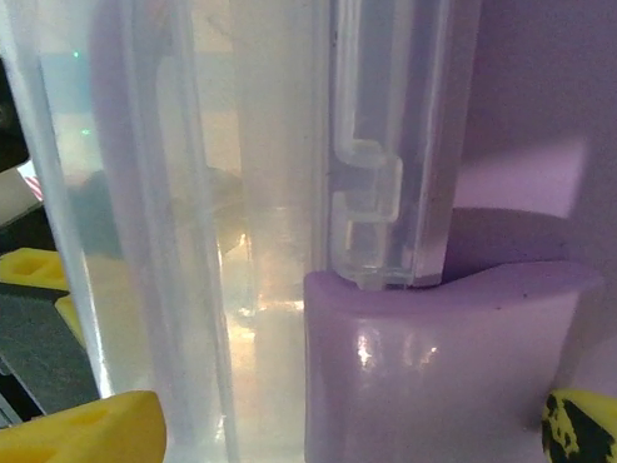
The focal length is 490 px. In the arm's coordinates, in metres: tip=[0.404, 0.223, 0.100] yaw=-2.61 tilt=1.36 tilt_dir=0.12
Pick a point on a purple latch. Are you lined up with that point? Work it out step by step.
Purple latch: pixel (433, 384)
Spot straight below the gripper: (596, 387)
Gap right in the picture ~ 0.012 m (as if seen from straight overhead; perspective puts the point's pixel left of the landing spot)
Gap up in the picture ~ 0.009 m
Picture right, in the arm's axes = (cos(yaw), sin(yaw)) = (cos(-2.61), sin(-2.61)) = (-0.862, -0.507)
Picture up, in the arm's axes = (-sin(yaw), cos(yaw)) = (0.507, -0.862)
Move = gap right * picture right + gap up * picture up = 0.012 * (-0.862, -0.507) + 0.009 * (0.507, -0.862) = (-0.006, -0.014) m
Target = tip + move = (0.404, 0.223) + (-0.006, -0.014) = (0.398, 0.209) m
Distance to move = sqrt((-0.006)**2 + (-0.014)**2) = 0.015 m
Lined up (within 0.02 m)? 0.015 < 0.02, so yes
